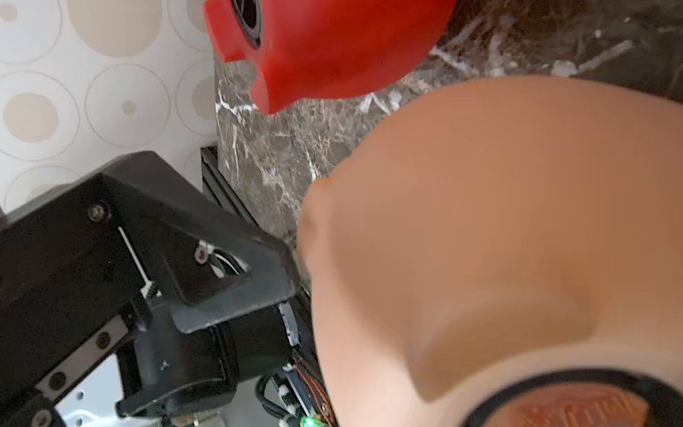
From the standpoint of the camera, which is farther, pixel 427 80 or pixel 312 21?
pixel 427 80

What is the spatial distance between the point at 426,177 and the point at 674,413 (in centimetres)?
5.8

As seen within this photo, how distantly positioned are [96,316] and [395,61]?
0.473ft

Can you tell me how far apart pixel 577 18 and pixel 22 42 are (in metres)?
0.555

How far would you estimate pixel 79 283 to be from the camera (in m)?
0.161

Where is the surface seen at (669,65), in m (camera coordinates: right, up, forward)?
(0.096, 0.041, 0.150)

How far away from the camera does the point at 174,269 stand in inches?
6.66

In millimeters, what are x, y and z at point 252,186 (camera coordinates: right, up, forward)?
(-97, 28, 501)

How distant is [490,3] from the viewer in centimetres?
20.0

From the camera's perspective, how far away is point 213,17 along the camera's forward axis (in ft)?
0.686

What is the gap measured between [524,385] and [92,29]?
59.0cm

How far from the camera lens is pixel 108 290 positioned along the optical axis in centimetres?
17.1

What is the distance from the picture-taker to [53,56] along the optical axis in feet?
1.683

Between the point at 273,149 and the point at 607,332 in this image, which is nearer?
the point at 607,332

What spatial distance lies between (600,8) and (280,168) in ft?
0.971

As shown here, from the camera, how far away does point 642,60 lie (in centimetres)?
15.6

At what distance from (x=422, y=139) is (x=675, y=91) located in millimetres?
92

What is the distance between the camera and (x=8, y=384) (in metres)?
0.142

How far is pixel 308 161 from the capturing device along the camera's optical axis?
0.369m

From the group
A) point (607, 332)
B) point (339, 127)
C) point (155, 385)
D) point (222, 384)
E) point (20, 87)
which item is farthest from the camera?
point (20, 87)

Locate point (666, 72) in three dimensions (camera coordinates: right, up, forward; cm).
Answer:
(9.6, 4.0, 15.1)

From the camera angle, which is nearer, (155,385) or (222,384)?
(155,385)

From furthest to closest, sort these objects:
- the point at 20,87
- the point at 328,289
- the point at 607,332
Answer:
the point at 20,87 → the point at 328,289 → the point at 607,332
